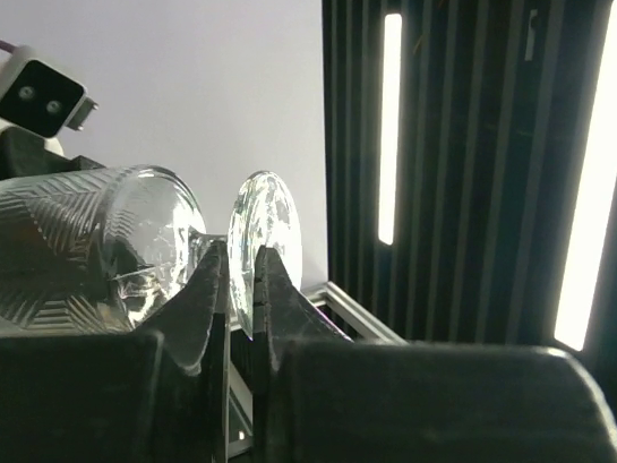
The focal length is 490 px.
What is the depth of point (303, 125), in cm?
93.4
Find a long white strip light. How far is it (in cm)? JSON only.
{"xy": [392, 22], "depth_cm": 238.0}
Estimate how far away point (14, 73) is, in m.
0.279
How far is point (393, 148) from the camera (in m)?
2.578
